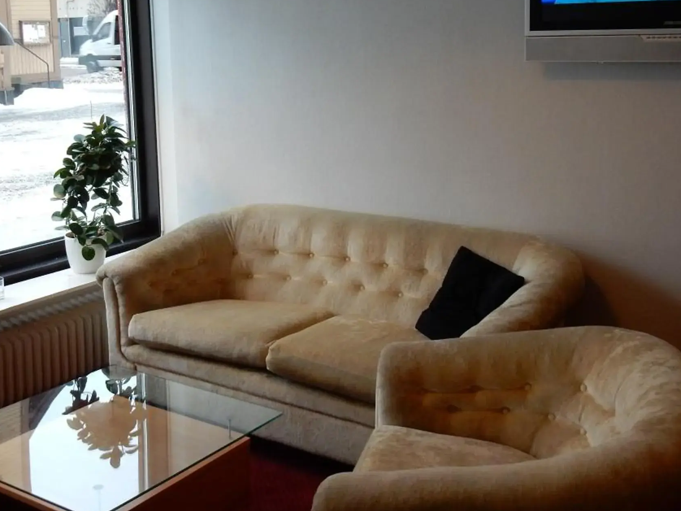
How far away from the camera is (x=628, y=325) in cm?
361

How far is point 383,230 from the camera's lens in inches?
152

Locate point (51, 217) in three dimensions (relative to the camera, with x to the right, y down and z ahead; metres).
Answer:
(-1.43, -0.19, 4.38)

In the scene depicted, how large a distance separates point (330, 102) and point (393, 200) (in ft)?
1.86

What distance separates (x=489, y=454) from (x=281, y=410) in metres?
1.12

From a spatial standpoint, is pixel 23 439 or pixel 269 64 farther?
pixel 269 64

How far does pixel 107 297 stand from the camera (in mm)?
3792

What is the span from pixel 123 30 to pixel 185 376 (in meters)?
2.11

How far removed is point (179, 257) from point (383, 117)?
3.68 feet

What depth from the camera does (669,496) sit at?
1840mm

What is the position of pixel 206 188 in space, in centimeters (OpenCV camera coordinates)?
(-72, -36, 473)

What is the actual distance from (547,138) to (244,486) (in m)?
1.82

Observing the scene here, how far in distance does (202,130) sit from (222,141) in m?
0.15

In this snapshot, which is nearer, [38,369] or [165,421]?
[165,421]

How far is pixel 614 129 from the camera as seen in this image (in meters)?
3.47

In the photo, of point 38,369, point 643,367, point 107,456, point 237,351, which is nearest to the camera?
point 643,367

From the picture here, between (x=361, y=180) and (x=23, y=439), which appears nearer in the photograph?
(x=23, y=439)

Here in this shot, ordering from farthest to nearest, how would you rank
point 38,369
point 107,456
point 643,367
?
point 38,369 → point 107,456 → point 643,367

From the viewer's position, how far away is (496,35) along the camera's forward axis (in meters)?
3.64

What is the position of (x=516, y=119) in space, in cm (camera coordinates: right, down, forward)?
(74, -57, 367)

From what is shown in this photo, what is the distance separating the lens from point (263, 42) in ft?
14.2

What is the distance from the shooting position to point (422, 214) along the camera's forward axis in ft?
13.2

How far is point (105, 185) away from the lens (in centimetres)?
429
